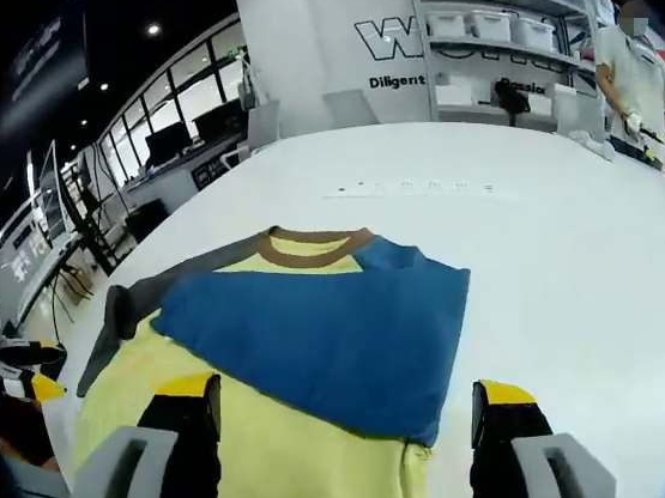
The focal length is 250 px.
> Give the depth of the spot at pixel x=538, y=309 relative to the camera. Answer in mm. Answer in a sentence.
In camera coordinates, the spot at pixel x=538, y=309 has a depth of 166 millimeters.
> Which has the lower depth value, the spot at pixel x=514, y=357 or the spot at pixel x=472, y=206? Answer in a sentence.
Checking the spot at pixel x=514, y=357 against the spot at pixel x=472, y=206, the one with less depth is the spot at pixel x=514, y=357.
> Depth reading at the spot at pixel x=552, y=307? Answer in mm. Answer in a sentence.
The distance from the camera to the spot at pixel x=552, y=307 comes out to 160 millimeters.
